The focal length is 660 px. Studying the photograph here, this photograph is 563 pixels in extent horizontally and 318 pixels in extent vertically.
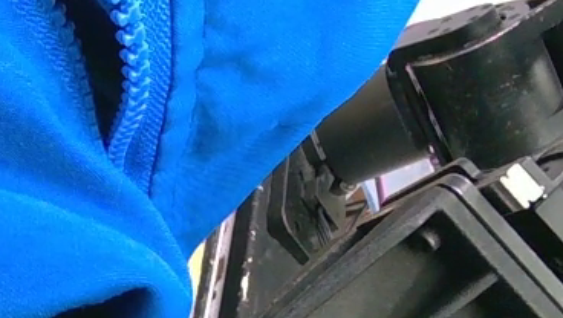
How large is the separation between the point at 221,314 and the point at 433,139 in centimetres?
16.0

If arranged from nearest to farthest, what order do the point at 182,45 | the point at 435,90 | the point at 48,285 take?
1. the point at 48,285
2. the point at 182,45
3. the point at 435,90

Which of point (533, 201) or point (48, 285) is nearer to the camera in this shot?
point (48, 285)

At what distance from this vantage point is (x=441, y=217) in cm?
16.3

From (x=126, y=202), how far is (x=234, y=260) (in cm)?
20.9

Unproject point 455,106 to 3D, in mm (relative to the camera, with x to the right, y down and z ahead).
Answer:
(84, -26, 350)

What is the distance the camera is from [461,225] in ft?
0.528

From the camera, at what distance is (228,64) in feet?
0.397

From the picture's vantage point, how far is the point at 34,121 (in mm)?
92

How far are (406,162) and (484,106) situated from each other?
6.7cm

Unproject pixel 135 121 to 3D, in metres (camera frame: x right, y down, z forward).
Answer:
(-0.025, -0.006, 0.110)

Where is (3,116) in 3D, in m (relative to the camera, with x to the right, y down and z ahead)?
(-0.040, -0.006, 0.090)

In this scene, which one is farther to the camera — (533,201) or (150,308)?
(533,201)

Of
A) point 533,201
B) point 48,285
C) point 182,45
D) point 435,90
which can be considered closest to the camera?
point 48,285

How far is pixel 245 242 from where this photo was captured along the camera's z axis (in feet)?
1.022

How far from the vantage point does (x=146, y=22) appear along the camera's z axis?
0.339ft

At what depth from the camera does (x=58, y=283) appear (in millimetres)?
80

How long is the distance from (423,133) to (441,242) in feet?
0.705

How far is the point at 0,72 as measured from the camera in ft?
0.294

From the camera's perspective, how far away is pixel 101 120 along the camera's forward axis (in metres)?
0.110

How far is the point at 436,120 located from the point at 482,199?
20.3cm

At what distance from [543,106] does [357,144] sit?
9.8 centimetres
